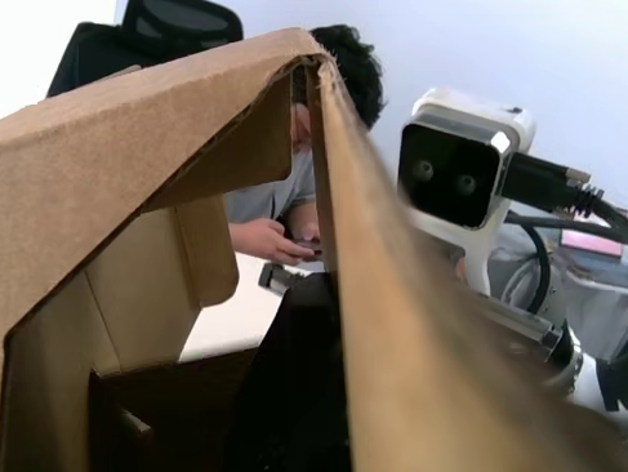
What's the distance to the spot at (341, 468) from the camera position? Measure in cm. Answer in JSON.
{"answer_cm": 6.3}

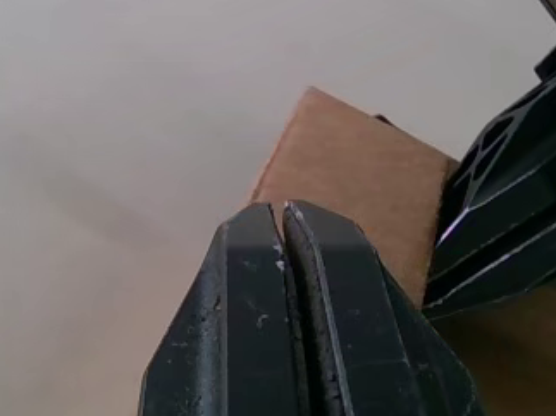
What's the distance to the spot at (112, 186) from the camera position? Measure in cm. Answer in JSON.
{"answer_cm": 20.7}

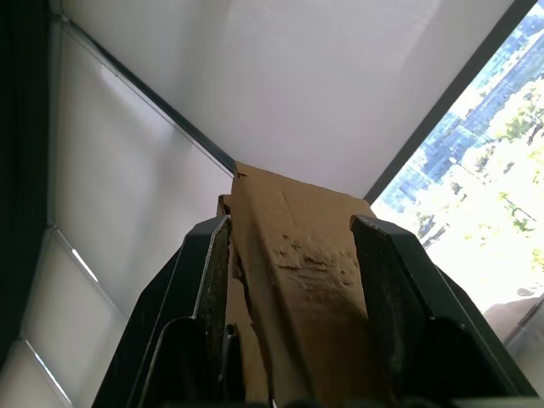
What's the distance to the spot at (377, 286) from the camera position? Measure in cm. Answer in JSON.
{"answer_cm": 8.2}

